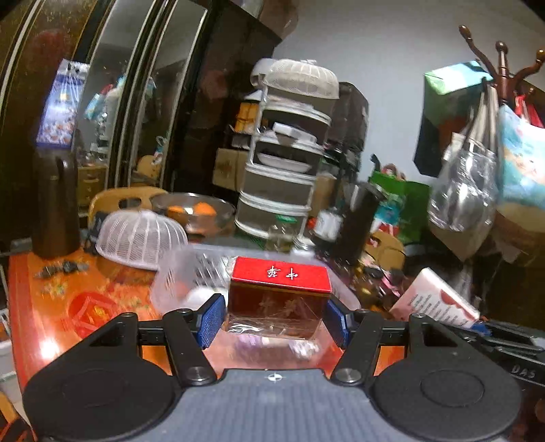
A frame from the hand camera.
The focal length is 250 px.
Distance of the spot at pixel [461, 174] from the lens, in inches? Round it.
22
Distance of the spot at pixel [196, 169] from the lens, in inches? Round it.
55
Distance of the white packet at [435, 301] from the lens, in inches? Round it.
7
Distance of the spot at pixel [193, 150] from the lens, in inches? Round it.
53
